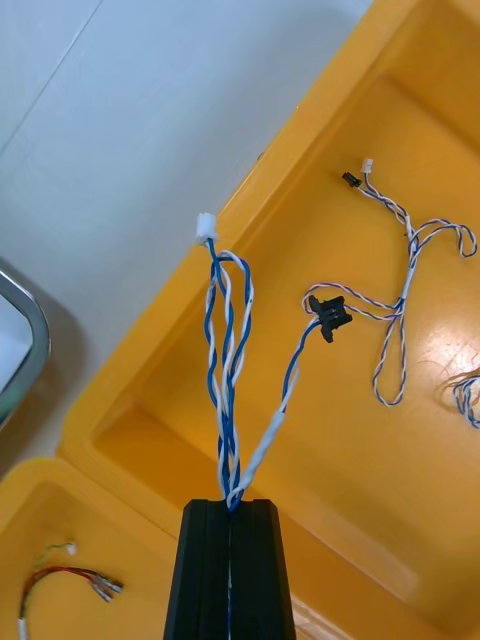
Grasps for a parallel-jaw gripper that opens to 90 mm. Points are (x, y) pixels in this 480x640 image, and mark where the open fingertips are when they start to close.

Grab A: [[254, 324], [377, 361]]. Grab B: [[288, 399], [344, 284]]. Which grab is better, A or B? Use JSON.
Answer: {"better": "B", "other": "blocked"}

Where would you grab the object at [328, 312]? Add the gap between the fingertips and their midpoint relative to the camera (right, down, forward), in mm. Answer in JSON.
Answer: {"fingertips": [[290, 403], [330, 276]], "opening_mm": 87, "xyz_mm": [51, 14, 256]}

